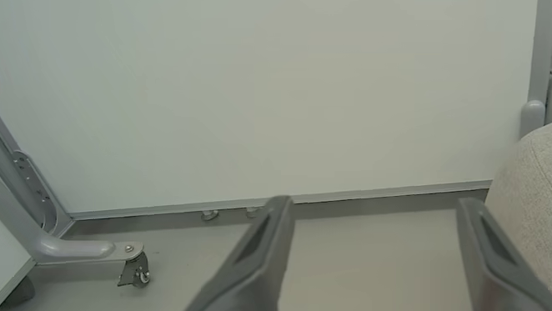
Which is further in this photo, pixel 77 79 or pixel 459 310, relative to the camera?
pixel 77 79

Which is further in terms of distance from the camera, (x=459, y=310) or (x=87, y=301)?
(x=87, y=301)

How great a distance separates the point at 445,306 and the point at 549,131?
1.086 ft

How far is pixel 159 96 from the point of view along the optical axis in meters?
0.843

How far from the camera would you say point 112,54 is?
0.822 meters

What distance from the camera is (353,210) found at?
891mm

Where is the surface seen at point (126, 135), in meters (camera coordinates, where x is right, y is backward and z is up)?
(-0.286, -0.904, 0.035)

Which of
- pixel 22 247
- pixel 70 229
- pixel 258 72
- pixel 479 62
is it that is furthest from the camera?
pixel 70 229

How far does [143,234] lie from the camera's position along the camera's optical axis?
3.376 ft

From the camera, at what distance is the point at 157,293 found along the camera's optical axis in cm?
83.5

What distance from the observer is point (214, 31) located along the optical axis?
2.484ft

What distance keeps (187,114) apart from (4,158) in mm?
401

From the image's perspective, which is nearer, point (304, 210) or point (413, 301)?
point (413, 301)

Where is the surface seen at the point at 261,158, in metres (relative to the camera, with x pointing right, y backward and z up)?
(-0.027, -0.859, -0.006)

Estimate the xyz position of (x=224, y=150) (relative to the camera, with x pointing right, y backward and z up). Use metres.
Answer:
(-0.097, -0.868, 0.008)

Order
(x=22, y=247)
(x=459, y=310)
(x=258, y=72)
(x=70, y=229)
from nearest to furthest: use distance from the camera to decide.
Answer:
1. (x=459, y=310)
2. (x=258, y=72)
3. (x=22, y=247)
4. (x=70, y=229)

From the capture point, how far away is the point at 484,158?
739mm

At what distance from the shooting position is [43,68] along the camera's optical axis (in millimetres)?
867

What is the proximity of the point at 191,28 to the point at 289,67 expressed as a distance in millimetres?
170

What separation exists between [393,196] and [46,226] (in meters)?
0.760

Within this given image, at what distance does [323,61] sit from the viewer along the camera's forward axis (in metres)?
0.737

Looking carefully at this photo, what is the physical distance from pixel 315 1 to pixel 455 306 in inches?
20.68

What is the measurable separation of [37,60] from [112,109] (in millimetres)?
143
